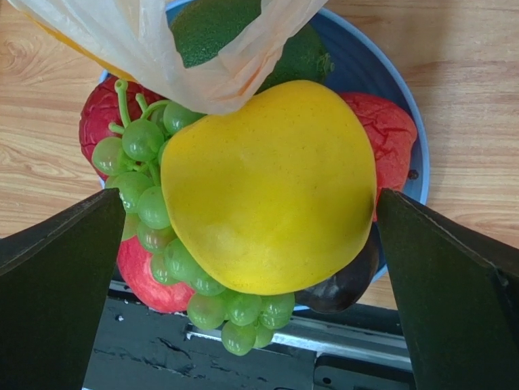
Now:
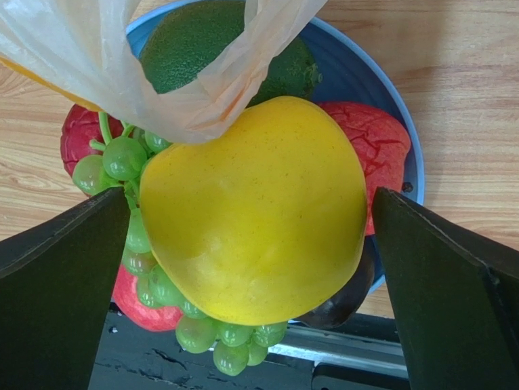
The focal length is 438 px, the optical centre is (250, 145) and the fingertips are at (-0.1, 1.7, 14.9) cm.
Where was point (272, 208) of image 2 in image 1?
[288, 178]
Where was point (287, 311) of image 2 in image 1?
[299, 280]
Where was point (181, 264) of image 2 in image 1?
[201, 231]
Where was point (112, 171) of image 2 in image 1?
[131, 151]
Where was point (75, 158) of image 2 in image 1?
[93, 141]
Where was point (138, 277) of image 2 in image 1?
[153, 255]
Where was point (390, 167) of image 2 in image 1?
[397, 153]
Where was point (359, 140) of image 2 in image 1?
[368, 127]
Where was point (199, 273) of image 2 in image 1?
[218, 240]
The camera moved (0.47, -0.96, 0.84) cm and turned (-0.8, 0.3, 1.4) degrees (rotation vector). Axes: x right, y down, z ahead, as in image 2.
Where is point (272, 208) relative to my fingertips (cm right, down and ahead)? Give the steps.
In image 1: (288, 178)
Lens distortion: small
Without the rotation = (288, 178) rotated by (0.8, -0.3, -1.4) degrees = (286, 171)
Shift in y = 171 - 208 = -37 px
Pixels from centre = 171 - 145 = 26 px
Depth = (focal length * move down - pixels from centre * move ahead) / shift = (438 * (-0.96) - 26 * 0.84) / (-37) = (-420.48 - 21.84) / (-37) = -442.32 / (-37) = 12.0 cm
Right of the camera = (x - centre x) * depth / focal length = (272 - 250) * 12.0 / 438 = 0.6 cm
Down from the camera = (y - centre y) * depth / focal length = (208 - 145) * 12.0 / 438 = 1.7 cm
Offset = (right, down, depth) - fingertips = (0.6, 1.7, 12.0) - (-0.1, 1.7, 14.9) = (0.7, 0.0, -2.9) cm
Between the fingers? no
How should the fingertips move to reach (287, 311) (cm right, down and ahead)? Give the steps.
In image 1: (299, 280)
Lens distortion: small
Without the rotation = (299, 280) rotated by (0.8, -0.3, -1.4) degrees = (300, 272)
Shift in y = 272 - 311 = -39 px
Pixels from centre = 272 - 145 = 127 px
Depth = (focal length * move down - pixels from centre * move ahead) / shift = (438 * (-0.96) - 127 * 0.84) / (-39) = (-420.48 - 106.68) / (-39) = -527.16 / (-39) = 13.5 cm
Right of the camera = (x - centre x) * depth / focal length = (287 - 250) * 13.5 / 438 = 1.1 cm
Down from the camera = (y - centre y) * depth / focal length = (311 - 145) * 13.5 / 438 = 5.1 cm
Offset = (right, down, depth) - fingertips = (1.1, 5.1, 13.5) - (-0.1, 1.7, 14.9) = (1.2, 3.4, -1.4) cm
Between the fingers? maybe
